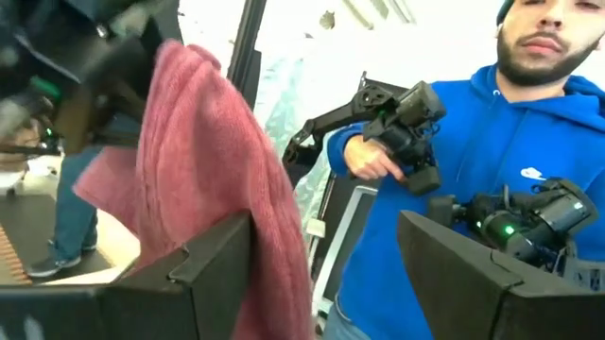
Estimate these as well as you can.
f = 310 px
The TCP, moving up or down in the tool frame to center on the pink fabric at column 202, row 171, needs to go 0.8 inches up.
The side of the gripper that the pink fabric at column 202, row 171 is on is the left.
